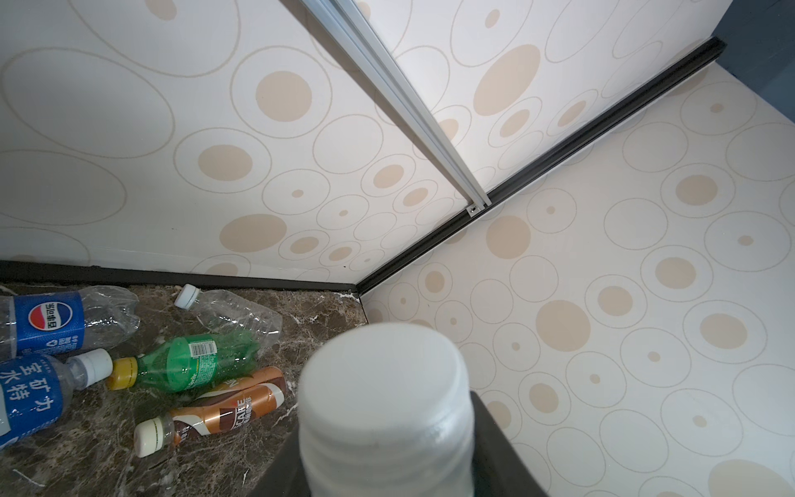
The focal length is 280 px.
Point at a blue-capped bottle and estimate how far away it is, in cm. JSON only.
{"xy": [64, 322], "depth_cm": 27.3}
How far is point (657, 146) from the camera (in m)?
0.581
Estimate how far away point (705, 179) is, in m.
0.540
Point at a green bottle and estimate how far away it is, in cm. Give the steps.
Position in the image: (200, 359)
Opposite edges: (177, 338), (189, 388)
Size in the image = sqrt((189 - 177)**2 + (388 - 338)**2) = 51 px
Actual size ~ 6.0 cm
Distance from the camera = focal length * actual size / size in the image = 280 * 6.0 / 51 = 32.9 cm
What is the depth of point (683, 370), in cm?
52.1
